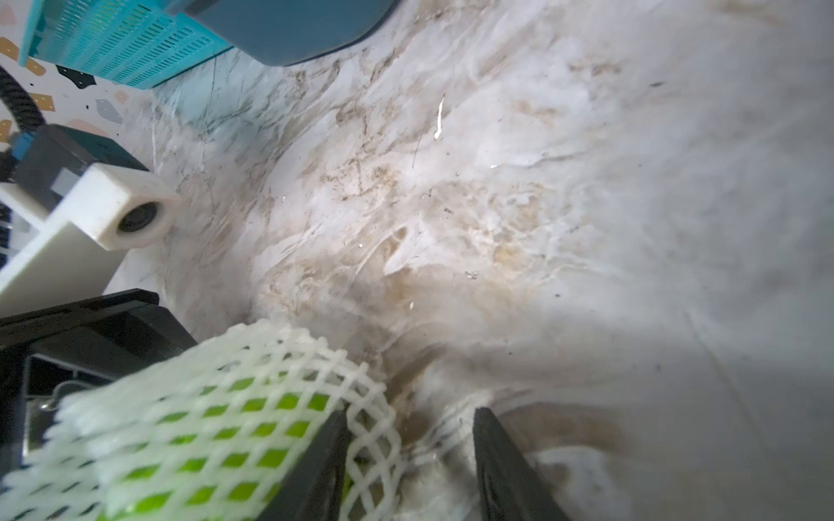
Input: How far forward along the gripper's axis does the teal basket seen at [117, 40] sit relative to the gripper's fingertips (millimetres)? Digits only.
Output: 262
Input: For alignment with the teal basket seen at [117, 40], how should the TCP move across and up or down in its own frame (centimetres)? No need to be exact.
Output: left: 28 and up: 14
